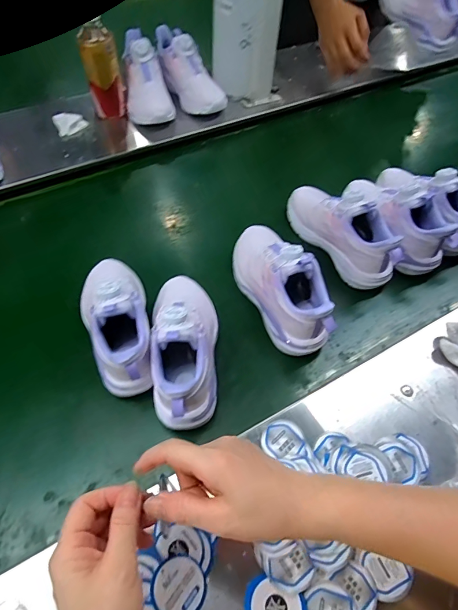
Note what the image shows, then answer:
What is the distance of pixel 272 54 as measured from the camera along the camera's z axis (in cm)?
77.3

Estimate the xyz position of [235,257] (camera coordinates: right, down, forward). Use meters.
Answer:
(0.010, -0.073, 0.586)

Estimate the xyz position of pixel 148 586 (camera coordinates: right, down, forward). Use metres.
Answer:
(-0.072, 0.254, 0.341)

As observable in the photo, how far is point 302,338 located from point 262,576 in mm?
257

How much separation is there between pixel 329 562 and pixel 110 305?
0.336 m

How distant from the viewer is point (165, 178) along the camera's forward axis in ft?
2.458

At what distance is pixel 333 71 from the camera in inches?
34.35

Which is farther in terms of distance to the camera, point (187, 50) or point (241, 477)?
point (187, 50)

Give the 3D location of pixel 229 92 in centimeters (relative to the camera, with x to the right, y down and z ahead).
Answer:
(0.1, -48.0, 85.4)

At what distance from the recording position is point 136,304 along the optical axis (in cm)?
45.3

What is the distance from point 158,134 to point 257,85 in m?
0.250

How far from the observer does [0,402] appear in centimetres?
48.8

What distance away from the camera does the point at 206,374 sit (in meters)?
0.435

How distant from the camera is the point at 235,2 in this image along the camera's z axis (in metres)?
0.706

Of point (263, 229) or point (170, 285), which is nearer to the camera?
point (170, 285)

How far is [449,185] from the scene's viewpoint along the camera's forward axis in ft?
1.948

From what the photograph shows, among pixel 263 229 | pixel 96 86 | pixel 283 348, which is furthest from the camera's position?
pixel 96 86

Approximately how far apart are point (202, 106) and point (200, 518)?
2.460 feet

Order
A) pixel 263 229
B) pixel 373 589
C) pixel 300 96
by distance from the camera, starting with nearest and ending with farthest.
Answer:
1. pixel 373 589
2. pixel 263 229
3. pixel 300 96

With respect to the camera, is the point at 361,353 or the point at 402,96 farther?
the point at 402,96

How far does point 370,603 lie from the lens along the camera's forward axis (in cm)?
33.8

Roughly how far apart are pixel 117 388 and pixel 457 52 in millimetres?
1374

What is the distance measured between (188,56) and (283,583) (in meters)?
0.871
